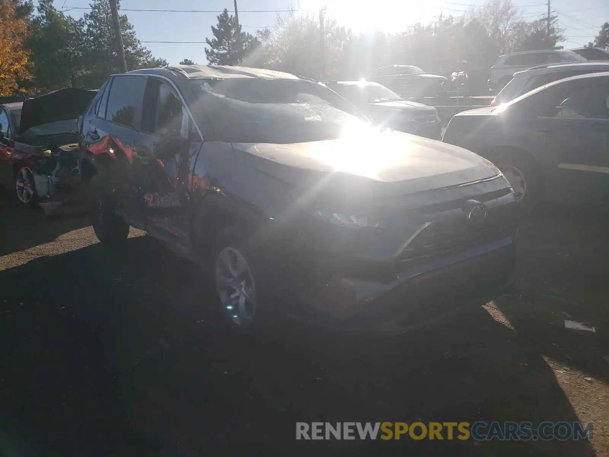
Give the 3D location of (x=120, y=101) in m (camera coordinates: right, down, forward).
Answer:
(-1.88, -1.29, 5.24)

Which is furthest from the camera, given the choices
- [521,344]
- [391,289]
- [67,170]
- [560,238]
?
[67,170]

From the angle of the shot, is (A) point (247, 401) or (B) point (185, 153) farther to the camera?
(B) point (185, 153)

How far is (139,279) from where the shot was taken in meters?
5.06

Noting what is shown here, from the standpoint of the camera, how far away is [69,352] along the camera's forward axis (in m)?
3.68

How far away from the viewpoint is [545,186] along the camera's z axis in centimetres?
603

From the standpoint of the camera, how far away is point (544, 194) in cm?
609

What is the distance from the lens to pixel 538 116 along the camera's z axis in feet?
20.2

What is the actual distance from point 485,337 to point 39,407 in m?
2.91

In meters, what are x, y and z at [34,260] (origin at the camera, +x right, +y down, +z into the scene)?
(-3.06, 0.36, 5.81)

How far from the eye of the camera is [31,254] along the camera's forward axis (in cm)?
606

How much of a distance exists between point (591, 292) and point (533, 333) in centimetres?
97

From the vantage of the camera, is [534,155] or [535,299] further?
[534,155]

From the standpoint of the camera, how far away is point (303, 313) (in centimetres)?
297

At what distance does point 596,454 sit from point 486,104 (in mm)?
17843

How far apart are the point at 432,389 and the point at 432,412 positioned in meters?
0.22

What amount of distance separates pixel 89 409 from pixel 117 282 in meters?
2.17

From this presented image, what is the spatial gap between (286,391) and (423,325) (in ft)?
2.97

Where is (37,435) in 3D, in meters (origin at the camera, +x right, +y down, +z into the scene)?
(-1.45, 1.12, 2.79)

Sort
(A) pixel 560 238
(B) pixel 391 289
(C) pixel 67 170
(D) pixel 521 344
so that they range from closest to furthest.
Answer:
(B) pixel 391 289 → (D) pixel 521 344 → (A) pixel 560 238 → (C) pixel 67 170

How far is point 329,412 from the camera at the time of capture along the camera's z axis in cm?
288

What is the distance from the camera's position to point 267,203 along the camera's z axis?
123 inches

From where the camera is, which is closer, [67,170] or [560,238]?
[560,238]
